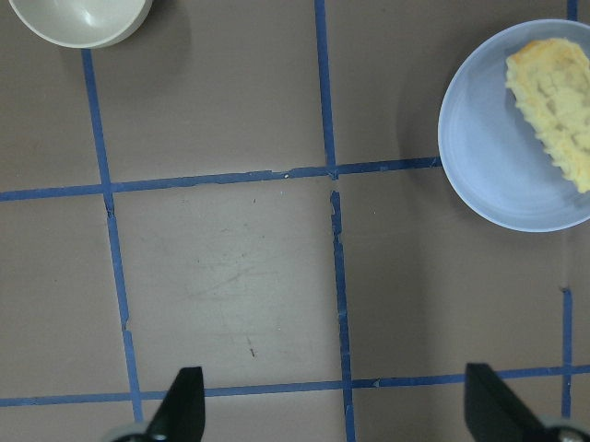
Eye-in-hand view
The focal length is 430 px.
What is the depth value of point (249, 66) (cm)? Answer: 43cm
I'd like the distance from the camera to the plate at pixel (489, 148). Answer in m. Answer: 0.43m
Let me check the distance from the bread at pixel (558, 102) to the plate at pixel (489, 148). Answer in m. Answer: 0.07m
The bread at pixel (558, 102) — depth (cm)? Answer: 38cm
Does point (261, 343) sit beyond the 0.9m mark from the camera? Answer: No
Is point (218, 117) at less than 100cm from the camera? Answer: Yes
